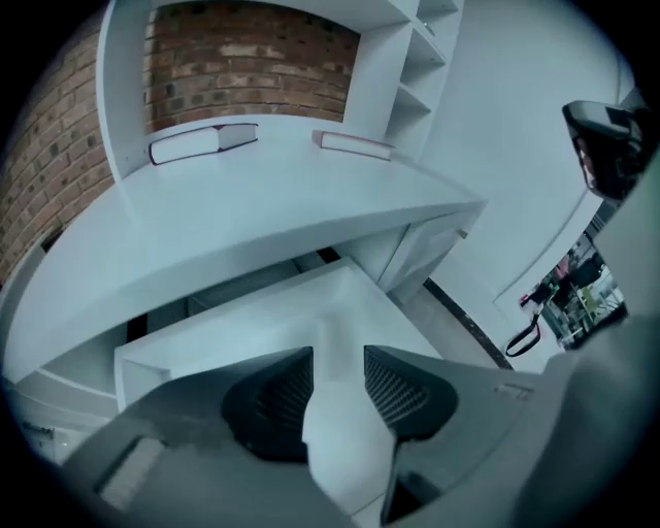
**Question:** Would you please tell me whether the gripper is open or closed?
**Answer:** It is open.

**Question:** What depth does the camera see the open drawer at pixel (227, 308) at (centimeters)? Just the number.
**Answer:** 14.8

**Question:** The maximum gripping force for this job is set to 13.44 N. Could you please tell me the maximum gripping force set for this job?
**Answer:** The maximum gripping force is set to 13.44 N.

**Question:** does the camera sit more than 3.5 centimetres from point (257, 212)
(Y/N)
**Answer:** Y.

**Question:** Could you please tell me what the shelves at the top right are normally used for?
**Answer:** They are normally used for storing or displaying items.

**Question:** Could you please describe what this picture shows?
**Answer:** A gripper's dark, ridged fingers are in front of an open white drawer under a white desk with two books on top, with a brick wall and shelves behind it.

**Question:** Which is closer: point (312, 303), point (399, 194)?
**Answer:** point (399, 194)

